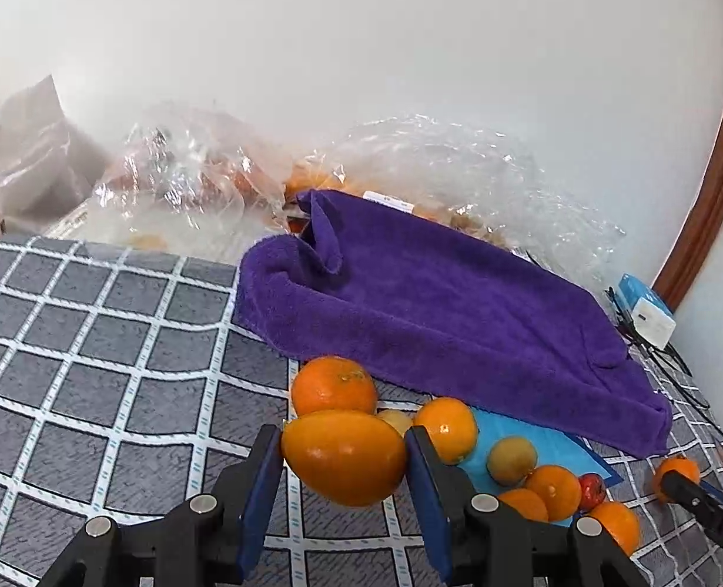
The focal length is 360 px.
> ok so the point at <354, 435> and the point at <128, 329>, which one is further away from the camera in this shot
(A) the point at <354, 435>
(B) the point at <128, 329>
B
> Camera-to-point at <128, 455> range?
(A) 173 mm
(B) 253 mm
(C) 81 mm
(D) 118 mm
D
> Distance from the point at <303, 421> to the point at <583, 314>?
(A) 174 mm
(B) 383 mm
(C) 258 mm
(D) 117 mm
B
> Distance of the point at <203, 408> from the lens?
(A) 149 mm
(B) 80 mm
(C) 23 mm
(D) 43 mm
A
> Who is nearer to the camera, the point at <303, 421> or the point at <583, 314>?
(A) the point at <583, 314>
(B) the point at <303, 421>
B
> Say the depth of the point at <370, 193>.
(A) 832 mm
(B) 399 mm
B
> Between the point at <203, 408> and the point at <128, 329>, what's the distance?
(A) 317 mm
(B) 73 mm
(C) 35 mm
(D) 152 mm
B
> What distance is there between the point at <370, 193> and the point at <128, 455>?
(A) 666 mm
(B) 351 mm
B
